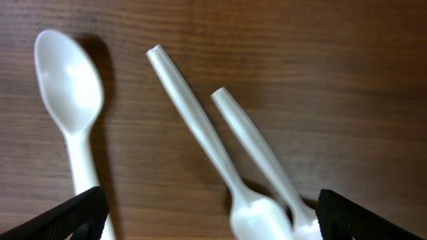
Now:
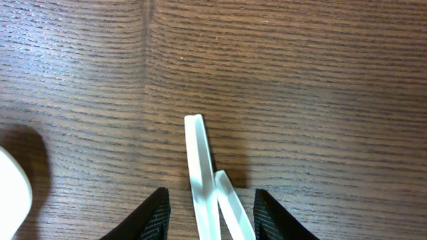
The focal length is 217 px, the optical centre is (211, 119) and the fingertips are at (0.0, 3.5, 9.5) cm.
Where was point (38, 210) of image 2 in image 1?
[105, 113]
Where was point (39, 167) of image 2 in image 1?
[105, 71]
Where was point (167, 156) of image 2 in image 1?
[212, 57]
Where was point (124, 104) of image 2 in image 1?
[176, 9]
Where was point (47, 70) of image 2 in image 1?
out of view
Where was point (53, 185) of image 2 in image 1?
[117, 89]
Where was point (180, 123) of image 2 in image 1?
[223, 26]
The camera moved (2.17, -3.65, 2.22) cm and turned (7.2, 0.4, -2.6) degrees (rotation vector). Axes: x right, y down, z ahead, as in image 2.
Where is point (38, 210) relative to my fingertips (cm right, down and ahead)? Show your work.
In image 1: (105, 113)
Lens distortion: small
Corrected for the turn = (105, 113) rotated by (-7.2, -0.4, 2.6) degrees = (103, 135)
Shift in y = 135 − 210 = -75 px
Pixels from centre = 135 − 119 = 16 px
Depth = (focal length × move down − pixels from centre × move ahead) ÷ shift = (217 × (-3.65) − 16 × 2.22) ÷ (-75) = (-792.05 − 35.52) ÷ (-75) = -827.57 ÷ (-75) = 11.0 cm
Right of the camera ≈ -8.9 cm
Down from the camera ≈ 4.7 cm
From the fingertips = (right, down, depth) − fingertips = (-8.9, 4.7, 11.0) − (0.0, 3.5, 9.5) = (-8.9, 1.2, 1.5) cm
Between the fingers? no
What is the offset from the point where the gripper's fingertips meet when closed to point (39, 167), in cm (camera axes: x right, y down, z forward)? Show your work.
In image 1: (105, 71)
Lens distortion: small
Corrected for the turn = (105, 71) rotated by (-7.2, -0.4, 2.6) degrees = (107, 94)
Shift in y = 94 − 167 = -73 px
Pixels from centre = 94 − 119 = -25 px
Depth = (focal length × move down − pixels from centre × move ahead) ÷ shift = (217 × (-3.65) − (-25) × 2.22) ÷ (-73) = (-792.05 − (-55.5)) ÷ (-73) = -736.55 ÷ (-73) = 10.1 cm
Right of the camera = (x − centre x) × depth ÷ focal length = (39 − 211) × 10.1 ÷ 217 = -8.0 cm
Down from the camera = (y − centre y) × depth ÷ focal length = (167 − 119) × 10.1 ÷ 217 = 2.2 cm
From the fingertips = (right, down, depth) − fingertips = (-8.0, 2.2, 10.1) − (0.0, 3.5, 9.5) = (-8.0, -1.3, 0.6) cm
Between the fingers? no
